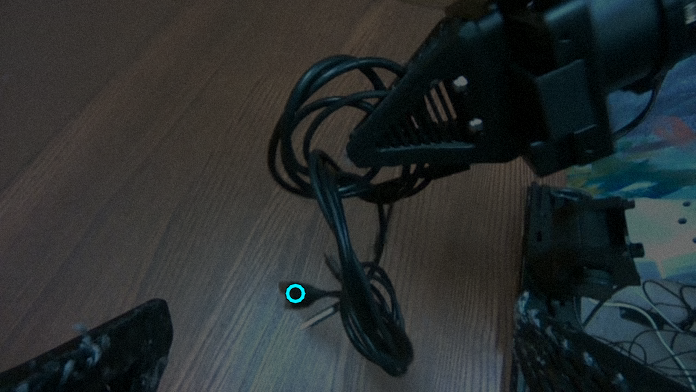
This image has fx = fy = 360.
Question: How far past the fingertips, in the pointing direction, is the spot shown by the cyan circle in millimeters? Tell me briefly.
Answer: About 282 millimeters along the axis.

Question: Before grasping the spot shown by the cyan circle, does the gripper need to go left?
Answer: Yes

